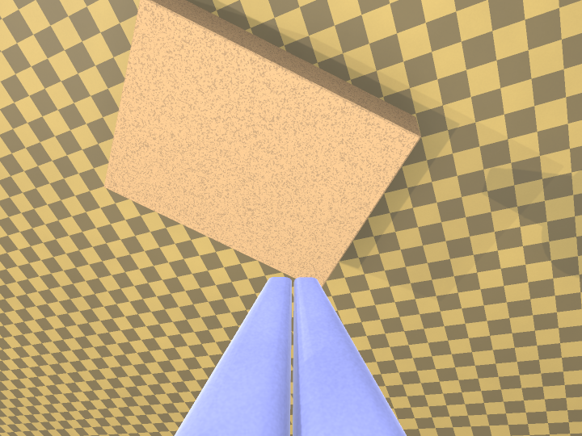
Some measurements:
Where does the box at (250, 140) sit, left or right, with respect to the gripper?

Left.

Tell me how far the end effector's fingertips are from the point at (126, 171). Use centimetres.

15.3 cm.

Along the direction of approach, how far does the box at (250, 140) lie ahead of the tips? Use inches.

4.1 in.

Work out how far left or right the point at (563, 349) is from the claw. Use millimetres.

Right by 187 mm.

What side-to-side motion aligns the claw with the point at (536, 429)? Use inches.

Right by 7.7 in.

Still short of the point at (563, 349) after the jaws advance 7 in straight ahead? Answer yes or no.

No.

